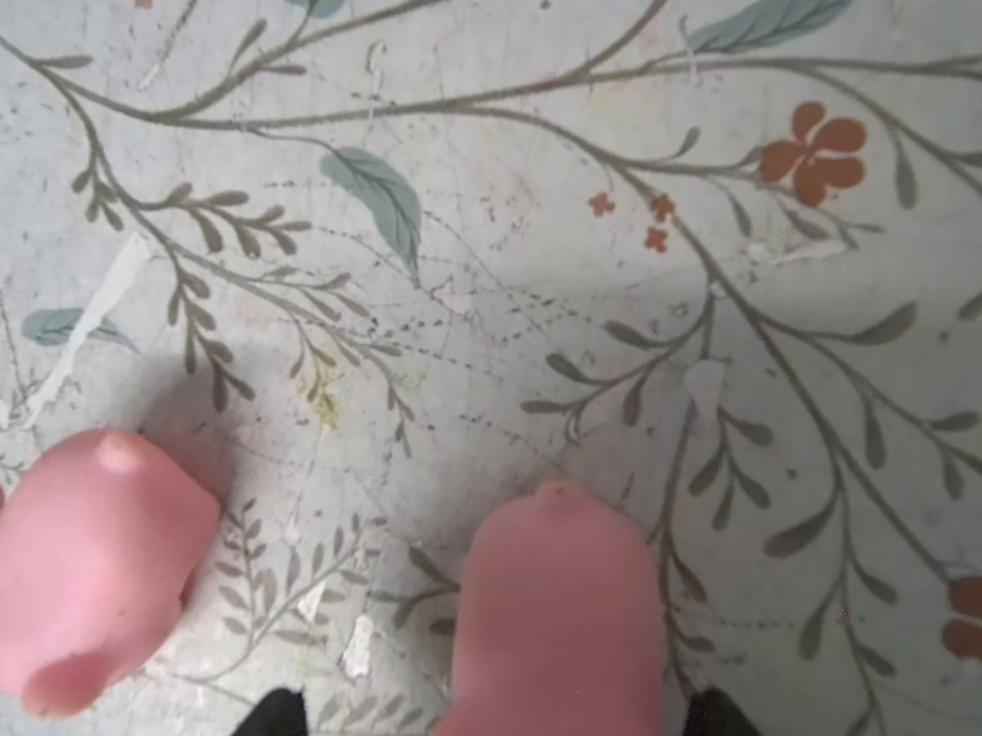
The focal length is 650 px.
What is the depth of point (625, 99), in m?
0.110
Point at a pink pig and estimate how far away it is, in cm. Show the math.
Position in the image: (546, 733)
Opposite edges: (453, 663), (663, 644)
Size in pixels = sqrt((663 - 453)^2 + (663 - 644)^2) = 211 px
Physical size: about 2.9 cm
Distance from the camera = focal length * physical size / size in pixels = 650 * 2.9 / 211 = 8.9 cm
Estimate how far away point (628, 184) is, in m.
0.110
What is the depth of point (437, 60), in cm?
11.5
